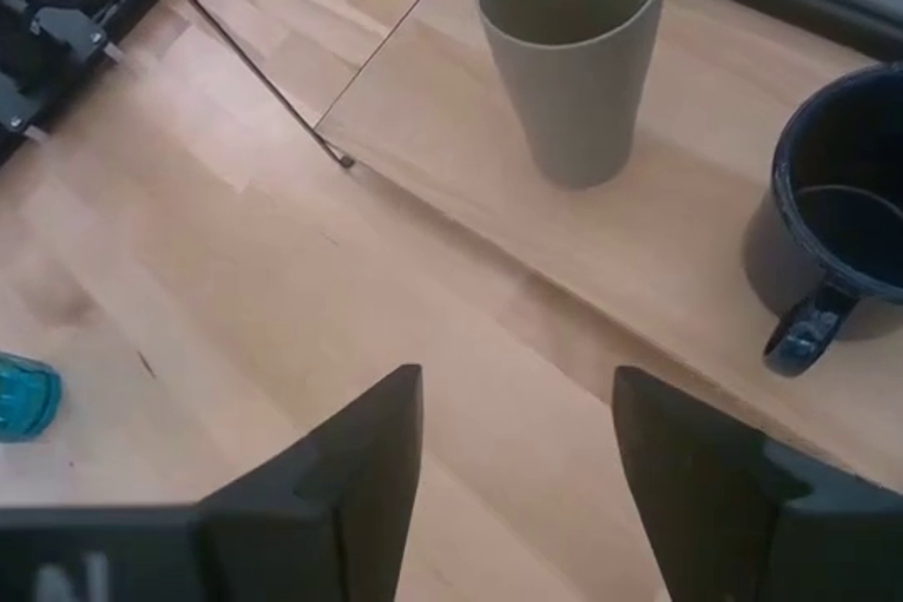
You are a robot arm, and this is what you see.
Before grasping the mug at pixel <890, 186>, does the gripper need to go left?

no

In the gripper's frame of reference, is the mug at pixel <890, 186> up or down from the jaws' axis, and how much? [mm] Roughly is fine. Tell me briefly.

The mug at pixel <890, 186> is 14 mm up.

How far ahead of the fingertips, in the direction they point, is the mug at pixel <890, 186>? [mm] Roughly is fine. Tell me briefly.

Looks like 184 mm.

